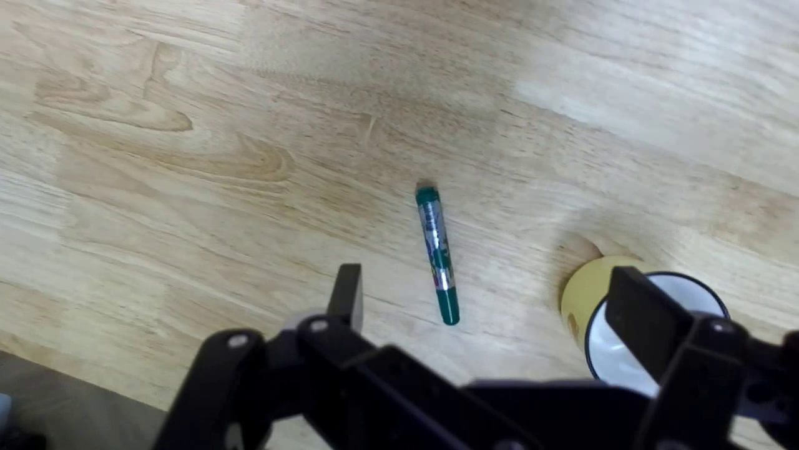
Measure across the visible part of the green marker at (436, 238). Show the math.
Actual span ≈ 12.0 cm
Endpoints: (425, 186), (455, 323)
Apparent span = √((455 - 425)² + (323 - 186)²) = 140 px
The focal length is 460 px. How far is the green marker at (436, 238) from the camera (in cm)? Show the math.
Depth = focal length · actual span / apparent span = 460 · 12.0 / 140 = 39.4 cm
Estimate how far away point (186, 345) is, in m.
0.42
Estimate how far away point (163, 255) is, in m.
0.41
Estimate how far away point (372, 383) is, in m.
0.09
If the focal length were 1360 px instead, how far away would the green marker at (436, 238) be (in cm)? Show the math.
Depth = focal length · actual span / apparent span = 1360 · 12.0 / 140 = 116.6 cm
